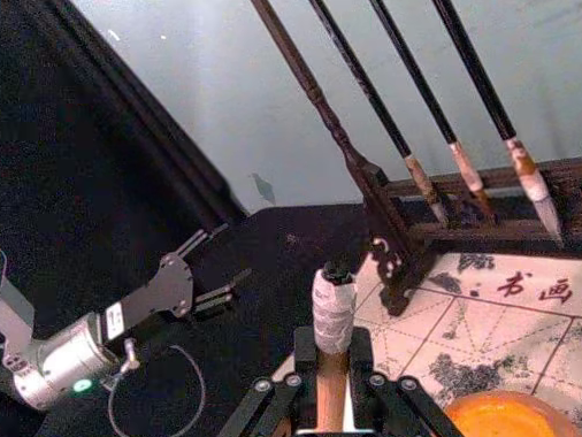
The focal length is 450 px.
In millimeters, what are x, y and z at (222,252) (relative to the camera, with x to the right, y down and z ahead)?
(-132, 65, 889)

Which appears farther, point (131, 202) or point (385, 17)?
point (131, 202)

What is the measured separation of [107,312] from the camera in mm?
435

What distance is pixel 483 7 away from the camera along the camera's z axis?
1.128ft

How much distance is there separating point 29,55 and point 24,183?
9.71 inches

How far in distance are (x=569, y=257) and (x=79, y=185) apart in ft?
2.83

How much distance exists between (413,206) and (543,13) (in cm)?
21.0

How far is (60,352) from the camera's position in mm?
406

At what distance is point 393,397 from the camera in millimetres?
132

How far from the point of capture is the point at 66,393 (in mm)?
413

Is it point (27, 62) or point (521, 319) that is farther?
point (27, 62)

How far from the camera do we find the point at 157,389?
0.60 m

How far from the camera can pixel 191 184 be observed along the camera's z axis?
972 millimetres

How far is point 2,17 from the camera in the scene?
0.86 meters

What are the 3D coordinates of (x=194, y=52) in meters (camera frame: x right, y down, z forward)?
(-0.151, -0.262, 0.706)

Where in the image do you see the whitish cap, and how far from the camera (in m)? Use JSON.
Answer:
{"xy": [335, 299], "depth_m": 0.134}

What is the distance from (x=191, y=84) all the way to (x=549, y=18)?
1.973 ft

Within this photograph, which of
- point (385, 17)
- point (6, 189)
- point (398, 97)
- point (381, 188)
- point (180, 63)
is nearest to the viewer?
point (385, 17)
